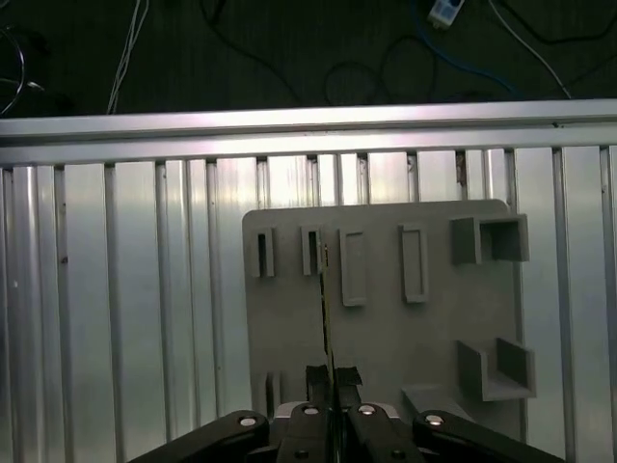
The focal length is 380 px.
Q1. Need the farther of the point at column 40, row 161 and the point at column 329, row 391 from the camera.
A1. the point at column 40, row 161

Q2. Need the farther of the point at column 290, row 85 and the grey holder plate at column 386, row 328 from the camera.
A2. the point at column 290, row 85

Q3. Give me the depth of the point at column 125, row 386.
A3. 296 mm

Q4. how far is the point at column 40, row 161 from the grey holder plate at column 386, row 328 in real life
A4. 298 mm

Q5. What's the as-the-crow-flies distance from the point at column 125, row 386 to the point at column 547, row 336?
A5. 337 mm

